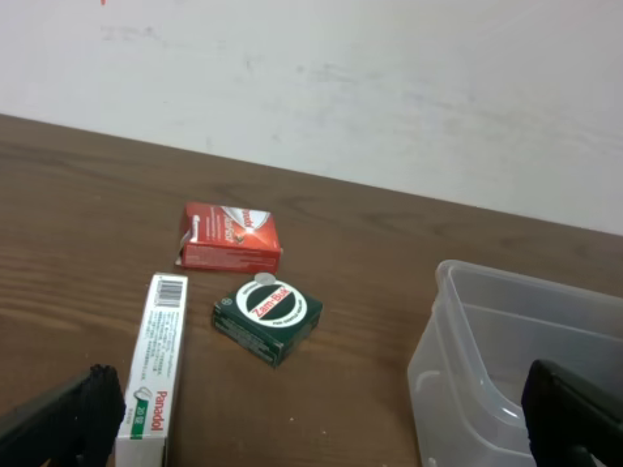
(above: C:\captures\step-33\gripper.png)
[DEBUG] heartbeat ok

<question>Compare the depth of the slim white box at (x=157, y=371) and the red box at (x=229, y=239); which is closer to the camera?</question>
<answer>The slim white box</answer>
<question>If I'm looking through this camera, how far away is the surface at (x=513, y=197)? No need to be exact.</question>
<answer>0.66 meters</answer>
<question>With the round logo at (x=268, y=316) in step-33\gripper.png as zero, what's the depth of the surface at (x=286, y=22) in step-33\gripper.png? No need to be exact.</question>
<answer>0.20 meters</answer>
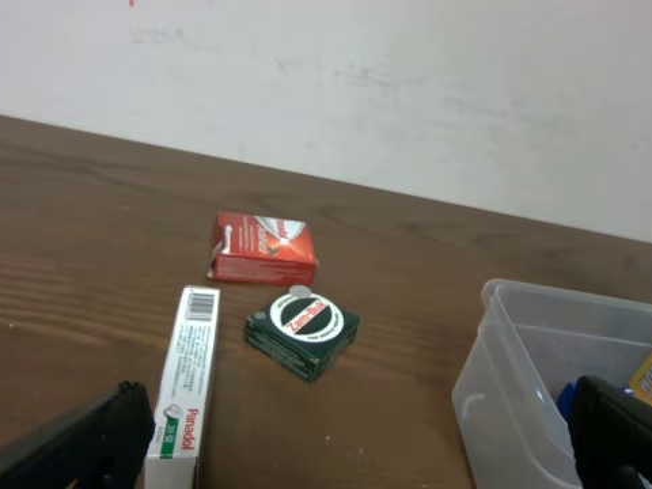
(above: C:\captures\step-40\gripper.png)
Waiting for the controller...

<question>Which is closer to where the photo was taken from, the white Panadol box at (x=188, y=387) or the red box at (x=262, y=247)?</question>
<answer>The white Panadol box</answer>
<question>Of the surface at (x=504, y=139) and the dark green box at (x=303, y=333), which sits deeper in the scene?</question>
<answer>The surface at (x=504, y=139)</answer>
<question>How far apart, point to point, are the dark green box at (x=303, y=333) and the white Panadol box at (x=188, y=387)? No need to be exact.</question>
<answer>0.10 meters</answer>
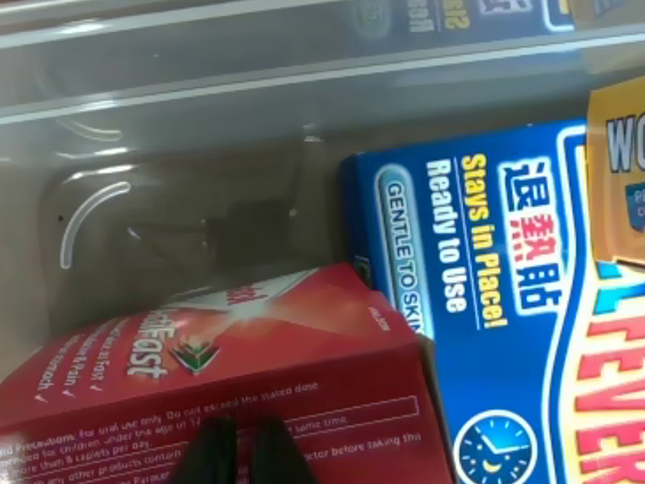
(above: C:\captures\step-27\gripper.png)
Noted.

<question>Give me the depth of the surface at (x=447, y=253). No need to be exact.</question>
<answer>0.14 meters</answer>
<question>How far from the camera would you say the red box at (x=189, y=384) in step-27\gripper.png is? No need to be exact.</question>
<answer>0.09 meters</answer>
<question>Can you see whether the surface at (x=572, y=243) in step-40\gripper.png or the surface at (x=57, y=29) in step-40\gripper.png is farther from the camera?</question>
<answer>The surface at (x=572, y=243) in step-40\gripper.png</answer>
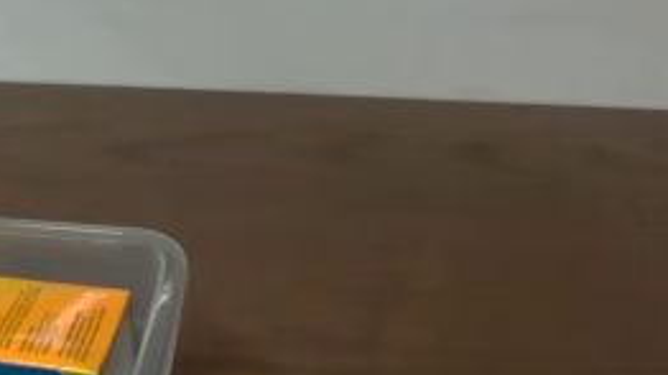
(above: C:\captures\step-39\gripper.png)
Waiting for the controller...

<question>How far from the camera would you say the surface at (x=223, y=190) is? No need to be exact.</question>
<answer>0.49 meters</answer>
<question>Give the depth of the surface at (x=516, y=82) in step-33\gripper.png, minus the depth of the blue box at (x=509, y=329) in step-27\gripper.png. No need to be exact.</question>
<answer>0.42 meters</answer>
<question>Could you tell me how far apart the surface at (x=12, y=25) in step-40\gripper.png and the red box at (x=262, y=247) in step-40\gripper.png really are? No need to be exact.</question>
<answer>0.41 meters</answer>
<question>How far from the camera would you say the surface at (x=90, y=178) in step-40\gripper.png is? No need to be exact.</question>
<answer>0.49 meters</answer>
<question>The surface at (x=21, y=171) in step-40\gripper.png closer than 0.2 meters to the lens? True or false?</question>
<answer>False</answer>
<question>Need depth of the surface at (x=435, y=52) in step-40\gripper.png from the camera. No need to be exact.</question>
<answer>0.53 meters</answer>
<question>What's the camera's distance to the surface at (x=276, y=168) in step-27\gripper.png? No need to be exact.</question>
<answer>0.17 meters</answer>
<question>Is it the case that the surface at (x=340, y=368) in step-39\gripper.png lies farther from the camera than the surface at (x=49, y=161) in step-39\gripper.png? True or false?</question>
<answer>False</answer>
